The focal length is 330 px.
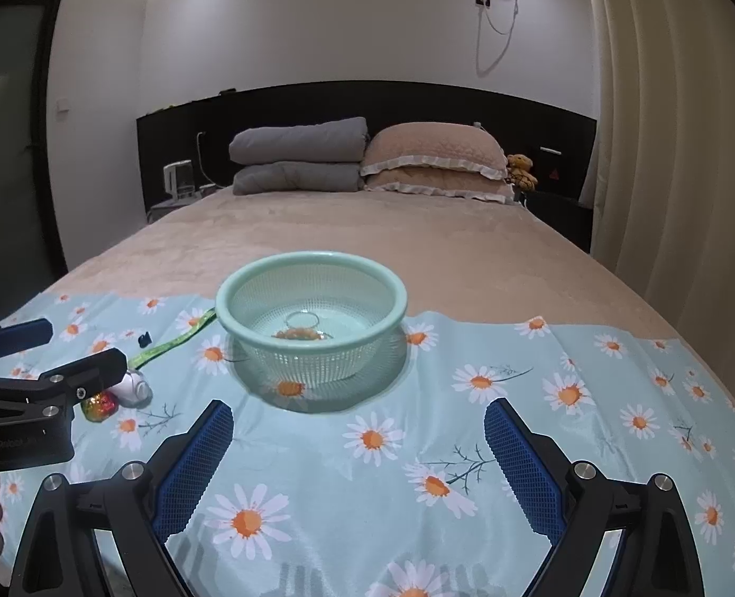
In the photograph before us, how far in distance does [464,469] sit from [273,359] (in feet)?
0.647

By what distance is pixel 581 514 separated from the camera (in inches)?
1.94

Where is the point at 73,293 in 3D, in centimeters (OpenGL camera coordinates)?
(-63.4, 2.1, -49.1)

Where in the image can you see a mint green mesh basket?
[310,278]

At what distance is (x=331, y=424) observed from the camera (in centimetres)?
28.3

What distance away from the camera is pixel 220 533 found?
169mm

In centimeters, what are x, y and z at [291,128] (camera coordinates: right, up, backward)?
(-33.9, 78.5, -132.1)

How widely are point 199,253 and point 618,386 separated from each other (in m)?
0.800

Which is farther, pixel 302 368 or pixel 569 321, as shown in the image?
pixel 569 321

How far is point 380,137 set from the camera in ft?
4.630

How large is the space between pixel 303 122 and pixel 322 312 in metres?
1.575

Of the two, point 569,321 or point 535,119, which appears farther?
point 535,119

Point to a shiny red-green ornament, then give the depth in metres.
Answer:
(99, 405), 0.245 metres

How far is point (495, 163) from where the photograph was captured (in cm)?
126.1

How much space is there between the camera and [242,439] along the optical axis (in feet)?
0.839

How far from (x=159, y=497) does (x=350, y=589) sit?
167 mm

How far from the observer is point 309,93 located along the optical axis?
1.538m

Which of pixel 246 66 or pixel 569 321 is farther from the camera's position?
pixel 246 66

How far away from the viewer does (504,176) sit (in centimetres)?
126.3
